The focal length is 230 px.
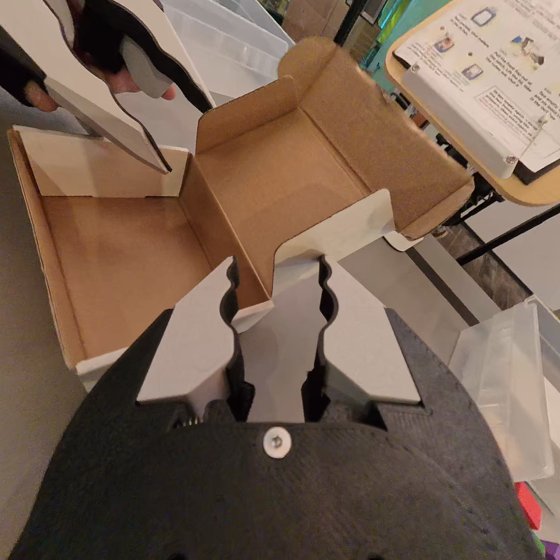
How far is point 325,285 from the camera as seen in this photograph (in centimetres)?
10.6

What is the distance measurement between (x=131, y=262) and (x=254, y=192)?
110 millimetres

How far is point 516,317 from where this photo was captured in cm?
29.4

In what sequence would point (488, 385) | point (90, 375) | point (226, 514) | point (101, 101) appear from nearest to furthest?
point (226, 514)
point (90, 375)
point (101, 101)
point (488, 385)

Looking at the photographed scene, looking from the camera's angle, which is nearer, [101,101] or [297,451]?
[297,451]

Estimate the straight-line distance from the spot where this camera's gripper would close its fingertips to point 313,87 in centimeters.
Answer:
15.8

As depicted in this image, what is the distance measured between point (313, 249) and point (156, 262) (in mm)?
129

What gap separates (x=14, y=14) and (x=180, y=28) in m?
0.271

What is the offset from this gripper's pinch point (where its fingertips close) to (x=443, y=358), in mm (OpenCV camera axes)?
(221, 121, 166)

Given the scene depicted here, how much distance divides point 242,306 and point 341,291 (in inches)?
3.77

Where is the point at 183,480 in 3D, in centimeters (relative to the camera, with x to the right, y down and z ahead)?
(-1.8, 3.7, 4.4)

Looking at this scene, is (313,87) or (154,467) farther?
(313,87)

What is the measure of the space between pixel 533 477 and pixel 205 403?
197 mm

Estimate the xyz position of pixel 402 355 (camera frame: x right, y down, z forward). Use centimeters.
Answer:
(3.8, 2.3, 7.3)

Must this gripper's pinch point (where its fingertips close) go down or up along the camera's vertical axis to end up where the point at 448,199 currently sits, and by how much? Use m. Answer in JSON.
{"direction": "up", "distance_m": 0.034}

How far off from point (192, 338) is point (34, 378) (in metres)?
0.117

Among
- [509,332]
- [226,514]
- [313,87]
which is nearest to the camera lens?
[226,514]

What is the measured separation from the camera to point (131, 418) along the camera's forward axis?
0.187ft

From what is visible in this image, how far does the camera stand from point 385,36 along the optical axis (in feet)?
13.106

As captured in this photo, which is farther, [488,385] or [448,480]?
[488,385]

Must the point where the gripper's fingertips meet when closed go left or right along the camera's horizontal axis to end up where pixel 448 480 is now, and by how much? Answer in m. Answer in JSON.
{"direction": "right", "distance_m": 0.031}

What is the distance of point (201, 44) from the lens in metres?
0.325

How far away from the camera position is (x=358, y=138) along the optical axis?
0.596ft

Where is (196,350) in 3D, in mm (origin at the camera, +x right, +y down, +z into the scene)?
(-26, 22, 74)

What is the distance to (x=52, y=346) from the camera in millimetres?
135

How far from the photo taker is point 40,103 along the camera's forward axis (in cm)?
13.7

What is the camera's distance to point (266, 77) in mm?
409
